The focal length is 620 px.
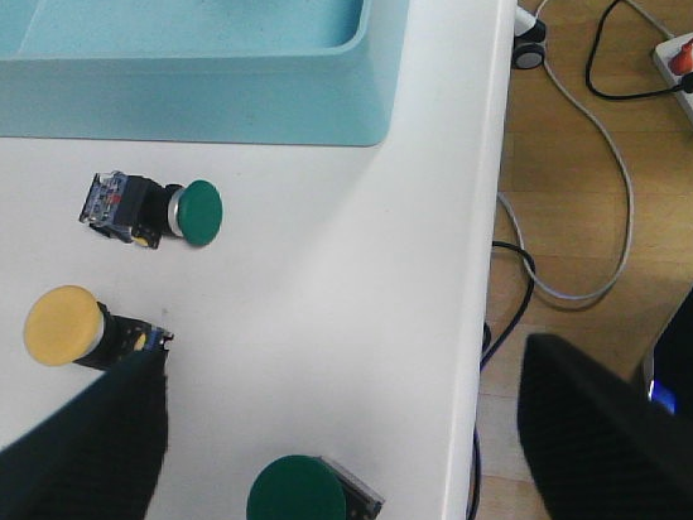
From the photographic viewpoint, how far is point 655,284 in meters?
1.00

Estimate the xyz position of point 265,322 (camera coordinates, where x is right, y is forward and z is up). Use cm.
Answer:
(-4.4, 34.4, -3.4)

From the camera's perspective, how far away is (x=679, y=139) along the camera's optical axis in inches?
41.81

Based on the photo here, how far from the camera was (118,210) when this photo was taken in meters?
0.36

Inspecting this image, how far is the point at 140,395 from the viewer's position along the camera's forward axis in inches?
3.87

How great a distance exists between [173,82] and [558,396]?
274 millimetres

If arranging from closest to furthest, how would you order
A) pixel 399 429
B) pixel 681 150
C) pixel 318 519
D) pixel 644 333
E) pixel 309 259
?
pixel 318 519 → pixel 399 429 → pixel 309 259 → pixel 644 333 → pixel 681 150

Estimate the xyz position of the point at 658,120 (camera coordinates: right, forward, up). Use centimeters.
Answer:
(55.0, 108.1, 24.6)

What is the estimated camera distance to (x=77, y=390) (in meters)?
0.36

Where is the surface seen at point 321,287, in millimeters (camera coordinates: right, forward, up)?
(-14, 342, -15)

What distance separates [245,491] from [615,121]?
1015 millimetres

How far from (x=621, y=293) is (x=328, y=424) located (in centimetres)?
83.3

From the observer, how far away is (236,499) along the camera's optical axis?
12.55 inches

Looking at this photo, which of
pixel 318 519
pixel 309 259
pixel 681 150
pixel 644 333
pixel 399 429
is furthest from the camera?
pixel 681 150

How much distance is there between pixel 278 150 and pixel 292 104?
0.06m

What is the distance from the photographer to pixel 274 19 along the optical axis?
40.3cm

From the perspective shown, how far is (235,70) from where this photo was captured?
290 millimetres

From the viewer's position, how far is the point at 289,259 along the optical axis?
35.2 centimetres

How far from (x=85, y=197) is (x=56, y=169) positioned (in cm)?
3.6

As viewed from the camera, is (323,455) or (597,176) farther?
(597,176)

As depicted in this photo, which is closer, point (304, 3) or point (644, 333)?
point (304, 3)

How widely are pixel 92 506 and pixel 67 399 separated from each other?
31.3 centimetres

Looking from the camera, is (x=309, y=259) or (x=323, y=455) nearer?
(x=323, y=455)
